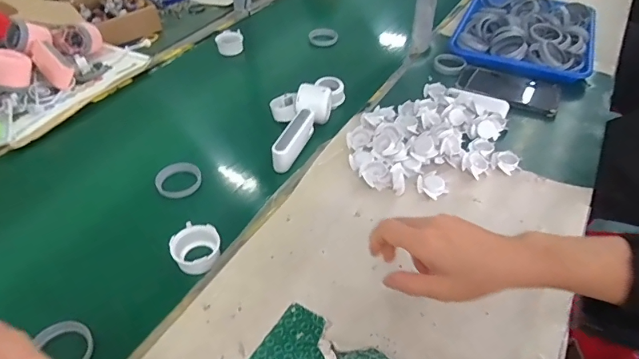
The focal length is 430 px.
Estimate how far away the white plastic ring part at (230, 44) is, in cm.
86.6
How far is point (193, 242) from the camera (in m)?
0.480
